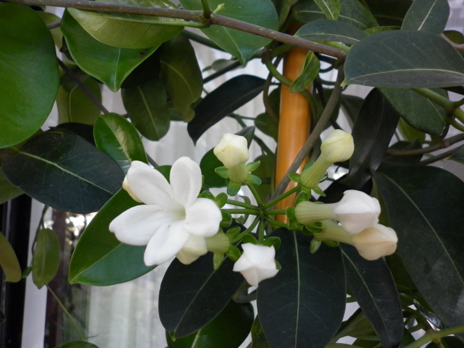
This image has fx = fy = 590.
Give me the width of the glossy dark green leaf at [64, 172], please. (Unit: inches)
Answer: About 1.4 in across.
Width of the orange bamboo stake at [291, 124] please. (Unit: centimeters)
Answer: Around 1.5 cm, I'd say.
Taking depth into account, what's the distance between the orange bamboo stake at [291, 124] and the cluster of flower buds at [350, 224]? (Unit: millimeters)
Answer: They're about 104 mm apart.
